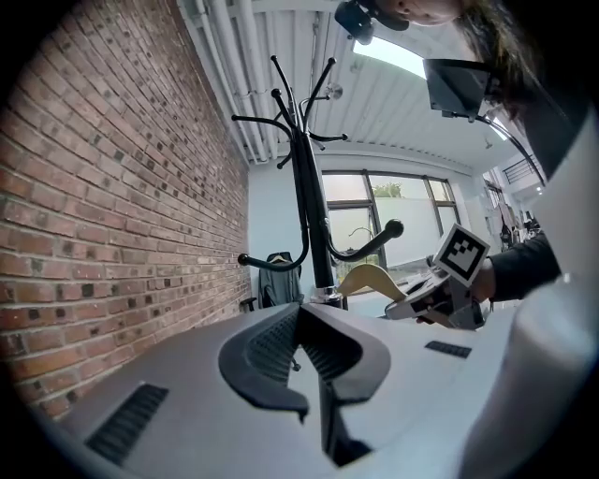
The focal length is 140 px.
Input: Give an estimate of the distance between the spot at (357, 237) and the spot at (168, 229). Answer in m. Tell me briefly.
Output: Around 2.40 m.
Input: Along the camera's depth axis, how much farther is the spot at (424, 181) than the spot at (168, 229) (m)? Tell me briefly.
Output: Looks like 1.99 m.
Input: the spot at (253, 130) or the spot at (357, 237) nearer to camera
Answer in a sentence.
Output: That would be the spot at (253, 130).
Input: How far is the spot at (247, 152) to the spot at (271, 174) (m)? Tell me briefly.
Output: Straight line: 0.51 m.
